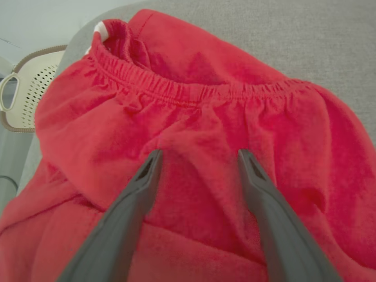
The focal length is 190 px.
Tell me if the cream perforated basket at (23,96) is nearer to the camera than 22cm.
no

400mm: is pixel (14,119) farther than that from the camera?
yes

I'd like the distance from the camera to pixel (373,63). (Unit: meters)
approximately 0.115m

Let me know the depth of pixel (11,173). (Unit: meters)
approximately 0.554m

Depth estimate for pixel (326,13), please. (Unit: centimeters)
approximately 13.8cm

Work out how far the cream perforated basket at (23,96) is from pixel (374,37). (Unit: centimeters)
approximately 70.6cm

